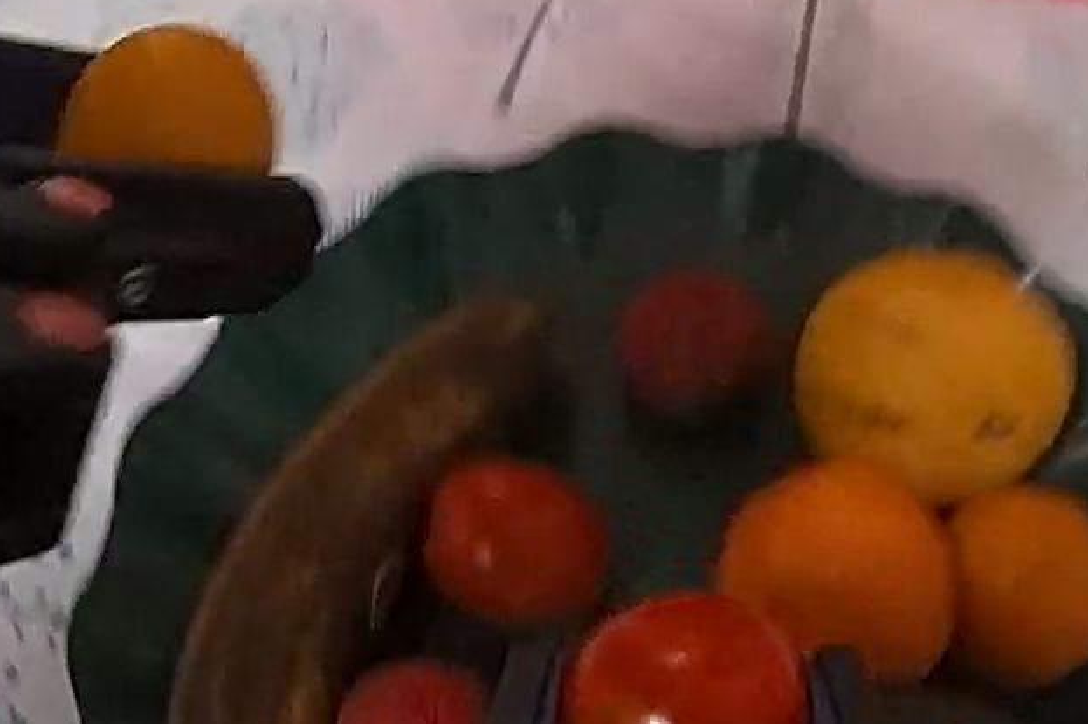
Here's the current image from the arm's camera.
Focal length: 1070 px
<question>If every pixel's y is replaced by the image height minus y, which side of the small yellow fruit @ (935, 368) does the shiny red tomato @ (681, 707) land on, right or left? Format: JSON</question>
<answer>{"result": "left"}</answer>
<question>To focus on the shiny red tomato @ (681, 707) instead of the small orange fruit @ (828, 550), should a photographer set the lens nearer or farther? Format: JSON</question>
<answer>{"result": "nearer"}</answer>
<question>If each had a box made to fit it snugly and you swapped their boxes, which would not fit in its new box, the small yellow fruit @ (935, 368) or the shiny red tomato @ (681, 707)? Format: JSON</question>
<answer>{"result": "the small yellow fruit"}</answer>
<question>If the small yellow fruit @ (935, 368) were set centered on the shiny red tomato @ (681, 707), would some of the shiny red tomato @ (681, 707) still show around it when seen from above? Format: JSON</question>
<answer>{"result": "no"}</answer>
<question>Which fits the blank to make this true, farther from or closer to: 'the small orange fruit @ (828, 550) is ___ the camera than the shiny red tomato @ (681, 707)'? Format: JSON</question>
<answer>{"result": "farther from"}</answer>
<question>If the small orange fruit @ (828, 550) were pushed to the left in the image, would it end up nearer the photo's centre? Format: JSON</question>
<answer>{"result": "yes"}</answer>
